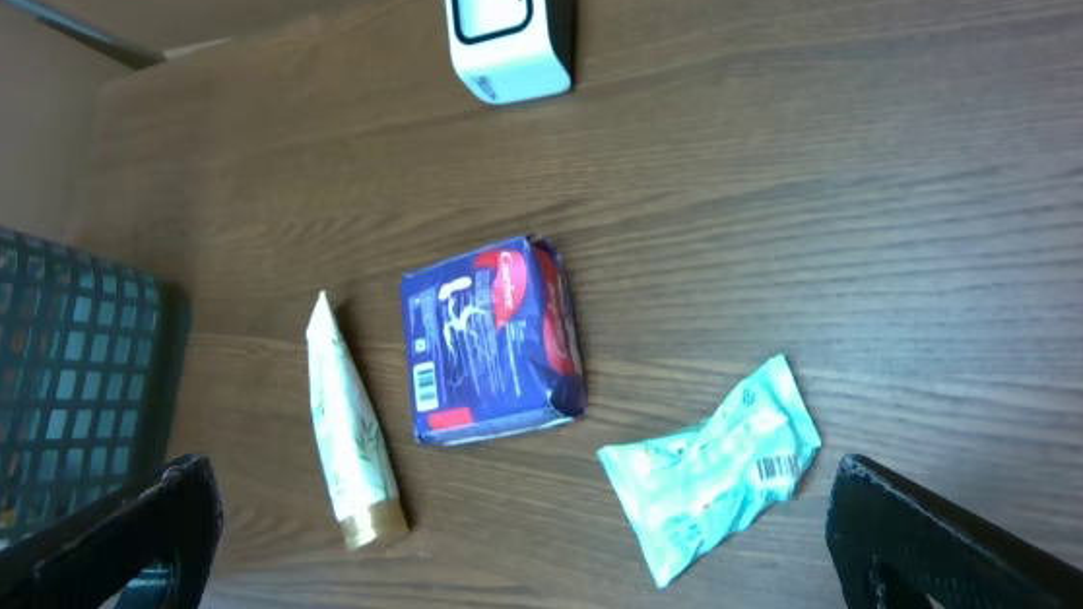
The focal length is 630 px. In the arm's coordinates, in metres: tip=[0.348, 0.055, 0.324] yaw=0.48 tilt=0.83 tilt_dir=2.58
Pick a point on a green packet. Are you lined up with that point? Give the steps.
Green packet: at (701, 476)
Spot straight below the gripper: (785, 442)
Gap right in the image ≈ -0.049 m
Gap up in the image ≈ -0.020 m
Image right, in the arm's axes = (cos(yaw), sin(yaw)) = (cos(0.48), sin(0.48)) = (0.887, 0.462)
Image up, in the arm's axes = (-sin(yaw), cos(yaw)) = (-0.462, 0.887)
Move = gap right × image right + gap up × image up = -0.049 × (0.887, 0.462) + (-0.020) × (-0.462, 0.887) = (-0.034, -0.040) m
New position = tip + move = (0.348, 0.055) + (-0.034, -0.040) = (0.314, 0.015) m
Distance to move = √((-0.034)² + (-0.040)²) = 0.052 m
Lined up (within 0.02 m)? 0.052 ≥ 0.02, so no
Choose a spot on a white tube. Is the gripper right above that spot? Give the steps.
White tube: at (363, 493)
Spot straight below the gripper: (785, 442)
Gap right in the image ≈ -0.302 m
Gap up in the image ≈ -0.043 m
Image right, in the arm's axes = (cos(yaw), sin(yaw)) = (cos(0.48), sin(0.48)) = (0.887, 0.462)
Image up, in the arm's axes = (-sin(yaw), cos(yaw)) = (-0.462, 0.887)
Move = gap right × image right + gap up × image up = -0.302 × (0.887, 0.462) + (-0.043) × (-0.462, 0.887) = (-0.248, -0.178) m
New position = tip + move = (0.348, 0.055) + (-0.248, -0.178) = (0.100, -0.123) m
Distance to move = √((-0.248)² + (-0.178)²) = 0.305 m
Lined up (within 0.02 m)? 0.305 ≥ 0.02, so no
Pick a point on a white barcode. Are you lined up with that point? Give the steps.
White barcode: at (424, 373)
Spot straight below the gripper: (785, 442)
Gap right in the image ≈ -0.238 m
Gap up in the image ≈ 0.045 m
Image right, in the arm's axes = (cos(yaw), sin(yaw)) = (cos(0.48), sin(0.48)) = (0.887, 0.462)
Image up, in the arm's axes = (-sin(yaw), cos(yaw)) = (-0.462, 0.887)
Move = gap right × image right + gap up × image up = -0.238 × (0.887, 0.462) + 0.045 × (-0.462, 0.887) = (-0.232, -0.070) m
New position = tip + move = (0.348, 0.055) + (-0.232, -0.070) = (0.116, -0.015) m
Distance to move = √((-0.232)² + (-0.070)²) = 0.242 m
Lined up (within 0.02 m)? 0.242 ≥ 0.02, so no
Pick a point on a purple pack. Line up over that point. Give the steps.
Purple pack: at (497, 384)
Spot straight below the gripper: (785, 442)
Gap right in the image ≈ -0.173 m
Gap up in the image ≈ 0.035 m
Image right, in the arm's axes = (cos(yaw), sin(yaw)) = (cos(0.48), sin(0.48)) = (0.887, 0.462)
Image up, in the arm's axes = (-sin(yaw), cos(yaw)) = (-0.462, 0.887)
Move = gap right × image right + gap up × image up = -0.173 × (0.887, 0.462) + 0.035 × (-0.462, 0.887) = (-0.170, -0.049) m
New position = tip + move = (0.348, 0.055) + (-0.170, -0.049) = (0.178, 0.006) m
Distance to move = √((-0.170)² + (-0.049)²) = 0.177 m
Lined up before the move (within 0.02 m)? 0.177 ≥ 0.02, so no
